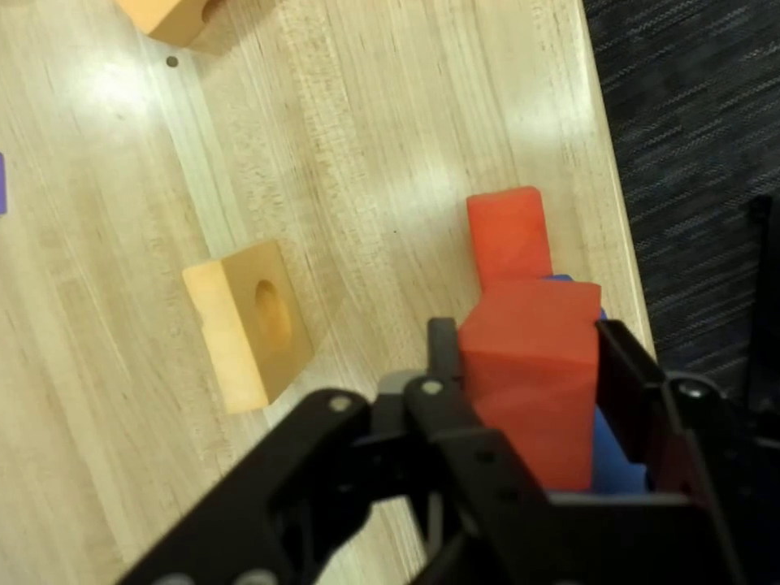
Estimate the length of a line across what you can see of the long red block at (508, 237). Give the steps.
Physical size ~ 3.6 cm
Opposite edges: (473, 243), (546, 231)
Size in the image = sqrt((546 - 473)**2 + (243 - 231)**2) = 74 px
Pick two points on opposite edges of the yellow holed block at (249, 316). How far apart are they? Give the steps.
Physical size ~ 7.2 cm
Opposite edges: (229, 256), (276, 397)
Size in the image = sqrt((276 - 229)**2 + (397 - 256)**2) = 149 px
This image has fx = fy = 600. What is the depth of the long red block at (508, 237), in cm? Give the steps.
Depth = focal length * physical size / size in the image = 600 * 3.6 / 74 = 29.2 cm
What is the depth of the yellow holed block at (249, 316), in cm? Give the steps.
Depth = focal length * physical size / size in the image = 600 * 7.2 / 149 = 29.0 cm
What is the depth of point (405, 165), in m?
0.330
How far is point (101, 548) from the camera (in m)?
0.411
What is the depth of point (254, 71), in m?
0.330
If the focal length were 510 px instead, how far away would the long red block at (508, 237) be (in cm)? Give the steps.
Depth = focal length * physical size / size in the image = 510 * 3.6 / 74 = 24.8 cm
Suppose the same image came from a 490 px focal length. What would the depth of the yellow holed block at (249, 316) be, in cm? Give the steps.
Depth = focal length * physical size / size in the image = 490 * 7.2 / 149 = 23.7 cm
